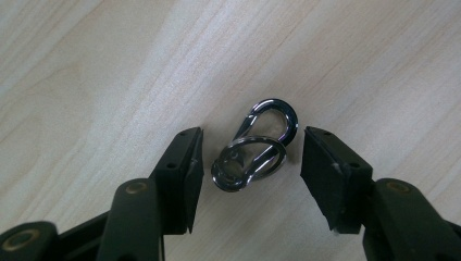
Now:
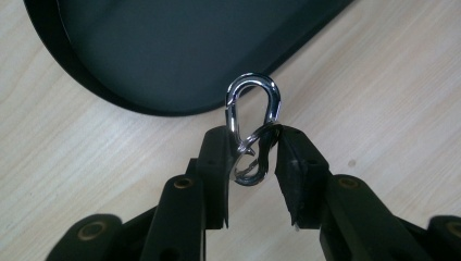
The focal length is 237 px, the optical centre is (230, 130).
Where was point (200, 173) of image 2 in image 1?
on the gripper
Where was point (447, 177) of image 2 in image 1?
out of view
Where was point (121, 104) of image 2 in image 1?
out of view
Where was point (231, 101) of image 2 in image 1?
moved
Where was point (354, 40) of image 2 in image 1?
out of view
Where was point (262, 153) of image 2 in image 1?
moved
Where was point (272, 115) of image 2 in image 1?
moved
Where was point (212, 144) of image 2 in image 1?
on the gripper
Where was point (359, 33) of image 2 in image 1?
out of view
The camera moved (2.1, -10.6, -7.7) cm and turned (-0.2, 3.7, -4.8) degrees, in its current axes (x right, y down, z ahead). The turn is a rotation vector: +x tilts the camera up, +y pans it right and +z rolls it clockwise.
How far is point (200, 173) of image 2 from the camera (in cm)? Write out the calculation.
In image 1: it moves with the camera, so can't triangulate
Depth by eye ≈ 7.5 cm
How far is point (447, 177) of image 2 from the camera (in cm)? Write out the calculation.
In image 1: out of view, so can't triangulate
Depth by eye ≈ 19.9 cm
